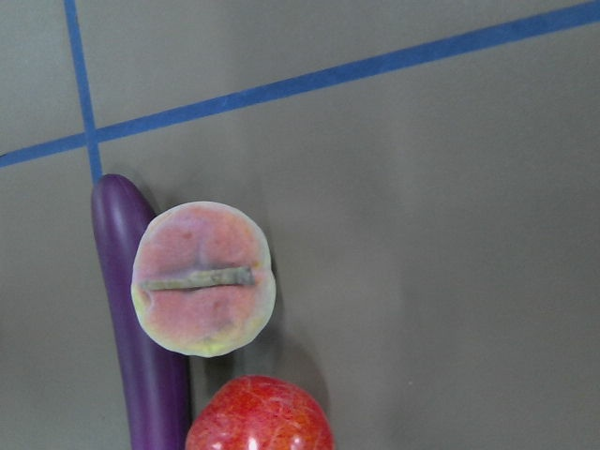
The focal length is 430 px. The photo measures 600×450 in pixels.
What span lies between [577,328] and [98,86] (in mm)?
326

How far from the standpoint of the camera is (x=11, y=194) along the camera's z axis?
0.34 metres

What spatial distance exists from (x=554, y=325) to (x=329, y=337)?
0.387ft

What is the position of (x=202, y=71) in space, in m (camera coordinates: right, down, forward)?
(-0.062, -0.096, 0.273)

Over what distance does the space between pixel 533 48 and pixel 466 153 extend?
0.190 ft

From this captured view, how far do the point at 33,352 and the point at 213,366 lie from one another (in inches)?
6.57

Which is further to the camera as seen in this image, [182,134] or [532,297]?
[182,134]

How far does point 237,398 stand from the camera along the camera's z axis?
0.22m

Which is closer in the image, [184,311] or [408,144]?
[184,311]

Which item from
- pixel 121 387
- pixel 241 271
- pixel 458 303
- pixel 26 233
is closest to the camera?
pixel 241 271

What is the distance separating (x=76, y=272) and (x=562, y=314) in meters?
0.32

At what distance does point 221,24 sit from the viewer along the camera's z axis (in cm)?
26.6

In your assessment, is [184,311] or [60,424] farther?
[60,424]

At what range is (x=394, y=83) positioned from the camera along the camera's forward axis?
233mm

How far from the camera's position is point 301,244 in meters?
0.26

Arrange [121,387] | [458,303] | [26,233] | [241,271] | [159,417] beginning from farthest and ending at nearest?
[26,233] > [121,387] > [159,417] > [458,303] > [241,271]

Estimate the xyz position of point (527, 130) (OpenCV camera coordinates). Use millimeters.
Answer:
(112, -46, 213)

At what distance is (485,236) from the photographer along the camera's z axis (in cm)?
22.3

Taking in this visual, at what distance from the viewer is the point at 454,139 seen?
22.5cm

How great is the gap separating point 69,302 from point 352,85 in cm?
25.9

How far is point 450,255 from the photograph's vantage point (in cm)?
22.9

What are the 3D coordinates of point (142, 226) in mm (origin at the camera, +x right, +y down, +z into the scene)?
(-97, 2, 266)

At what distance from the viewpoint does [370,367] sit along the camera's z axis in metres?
0.25
